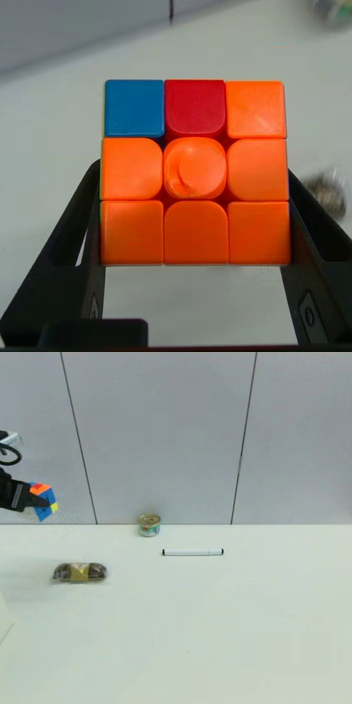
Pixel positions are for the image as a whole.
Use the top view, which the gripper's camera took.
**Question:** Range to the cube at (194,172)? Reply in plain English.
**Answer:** Around 3.9 inches.

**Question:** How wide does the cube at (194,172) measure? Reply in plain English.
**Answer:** Around 0.8 inches, I'd say.

